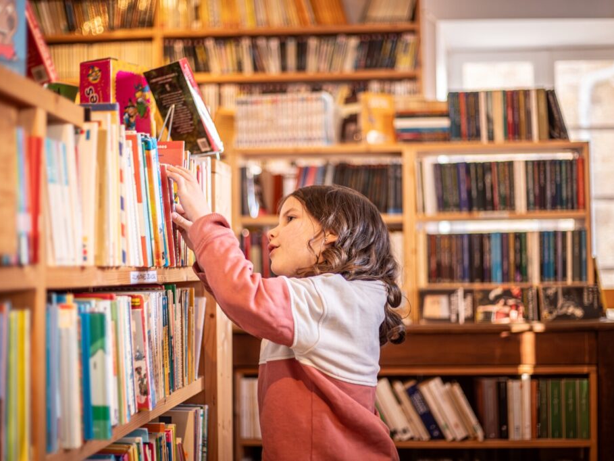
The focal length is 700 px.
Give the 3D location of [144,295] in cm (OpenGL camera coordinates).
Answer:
(-29, -12, -124)

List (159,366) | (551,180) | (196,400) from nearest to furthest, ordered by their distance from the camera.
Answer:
(159,366) < (196,400) < (551,180)

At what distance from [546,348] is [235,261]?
1.77 meters

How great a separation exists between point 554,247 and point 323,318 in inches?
76.7

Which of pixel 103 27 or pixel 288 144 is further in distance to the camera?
pixel 103 27

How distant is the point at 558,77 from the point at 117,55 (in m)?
2.49

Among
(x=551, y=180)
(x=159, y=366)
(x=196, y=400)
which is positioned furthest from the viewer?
(x=551, y=180)

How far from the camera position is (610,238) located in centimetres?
388

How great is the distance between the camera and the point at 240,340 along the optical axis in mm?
2661

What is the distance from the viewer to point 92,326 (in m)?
1.02

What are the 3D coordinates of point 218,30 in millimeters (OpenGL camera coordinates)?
(-474, 1069, -3726)

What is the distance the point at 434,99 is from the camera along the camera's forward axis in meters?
3.78

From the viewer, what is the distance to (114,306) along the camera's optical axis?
1.08m

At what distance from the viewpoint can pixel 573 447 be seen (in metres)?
2.90

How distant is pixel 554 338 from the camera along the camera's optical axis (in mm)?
2607

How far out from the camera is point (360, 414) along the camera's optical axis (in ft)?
4.43

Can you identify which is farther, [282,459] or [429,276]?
[429,276]

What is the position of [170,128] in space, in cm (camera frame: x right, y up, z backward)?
(-29, 22, -149)

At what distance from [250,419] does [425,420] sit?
0.68m

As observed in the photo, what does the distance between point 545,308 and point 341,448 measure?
5.59 feet

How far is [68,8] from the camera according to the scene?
3815 millimetres

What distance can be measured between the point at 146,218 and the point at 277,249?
0.32m
